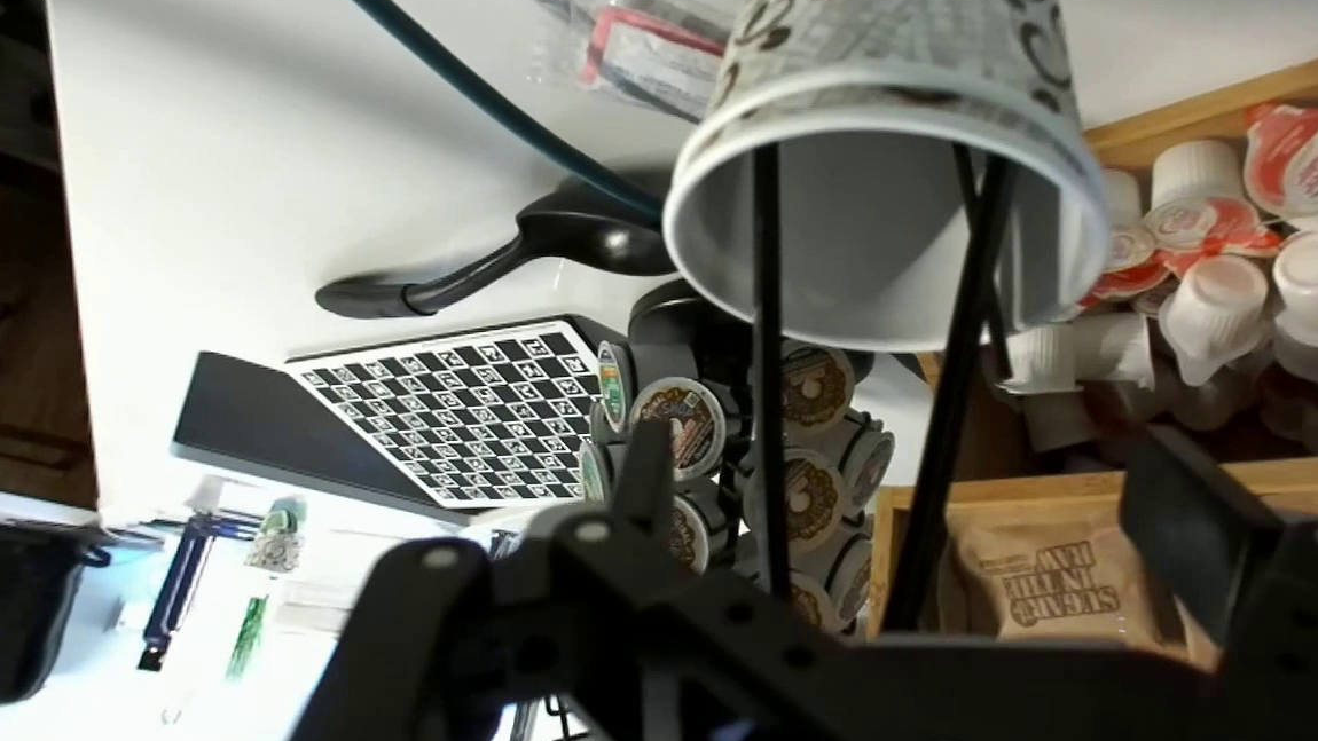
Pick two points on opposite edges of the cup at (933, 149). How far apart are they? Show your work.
True span ~ 7.4 cm
Edge pixels: (682, 149), (1088, 149)
Apparent span = 1088 - 682 = 406 px
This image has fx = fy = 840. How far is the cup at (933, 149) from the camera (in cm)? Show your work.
Depth = focal length * true span / apparent span = 840 * 7.4 / 406 = 15.3 cm
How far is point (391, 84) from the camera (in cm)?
34.0
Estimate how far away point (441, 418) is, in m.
0.659
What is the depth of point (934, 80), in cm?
13.9
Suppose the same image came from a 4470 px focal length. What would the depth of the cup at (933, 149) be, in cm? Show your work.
Depth = focal length * true span / apparent span = 4470 * 7.4 / 406 = 81.5 cm
